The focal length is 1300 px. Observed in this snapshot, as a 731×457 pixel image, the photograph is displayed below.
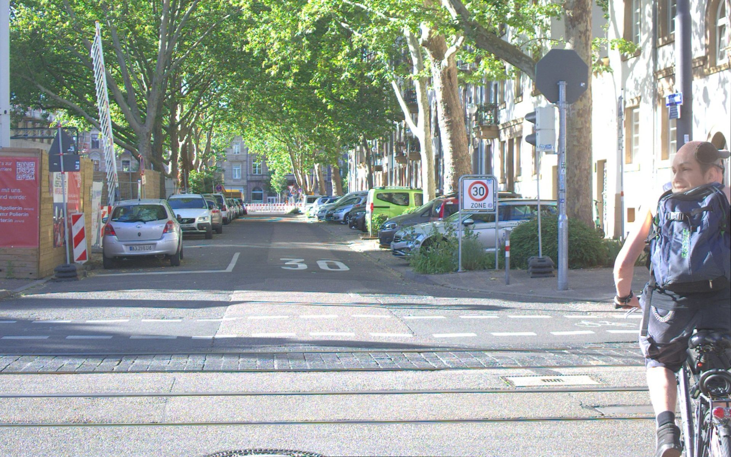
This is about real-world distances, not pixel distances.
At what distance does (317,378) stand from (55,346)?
3994mm

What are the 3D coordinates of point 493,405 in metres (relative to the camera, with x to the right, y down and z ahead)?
(0.98, 1.36, 9.88)

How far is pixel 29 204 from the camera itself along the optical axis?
2512cm

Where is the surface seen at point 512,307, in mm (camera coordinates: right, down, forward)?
(2160, 1202, 18819)

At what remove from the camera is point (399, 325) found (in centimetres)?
1613

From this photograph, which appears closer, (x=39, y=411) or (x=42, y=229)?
(x=39, y=411)

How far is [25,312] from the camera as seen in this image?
1792 centimetres

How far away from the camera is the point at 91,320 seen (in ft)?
54.8

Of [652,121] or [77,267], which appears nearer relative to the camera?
[77,267]

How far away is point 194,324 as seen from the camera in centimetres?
1635

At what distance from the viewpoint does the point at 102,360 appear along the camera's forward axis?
12.8 m

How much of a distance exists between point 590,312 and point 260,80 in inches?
2349

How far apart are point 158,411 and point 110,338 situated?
5386mm

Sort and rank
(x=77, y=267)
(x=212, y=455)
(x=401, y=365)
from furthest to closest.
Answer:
(x=77, y=267) → (x=401, y=365) → (x=212, y=455)

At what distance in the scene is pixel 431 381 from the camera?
11171 millimetres

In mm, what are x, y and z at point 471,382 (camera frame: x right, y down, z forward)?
(927, 1349, 11154)

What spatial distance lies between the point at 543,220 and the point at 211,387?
51.6ft

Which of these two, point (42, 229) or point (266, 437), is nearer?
point (266, 437)

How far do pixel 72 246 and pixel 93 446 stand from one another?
20.4m

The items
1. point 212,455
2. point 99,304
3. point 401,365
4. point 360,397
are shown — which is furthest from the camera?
point 99,304

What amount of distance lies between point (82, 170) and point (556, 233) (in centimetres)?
925

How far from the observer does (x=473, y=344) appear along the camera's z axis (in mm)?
14618

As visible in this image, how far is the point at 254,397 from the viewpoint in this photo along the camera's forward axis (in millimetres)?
10449
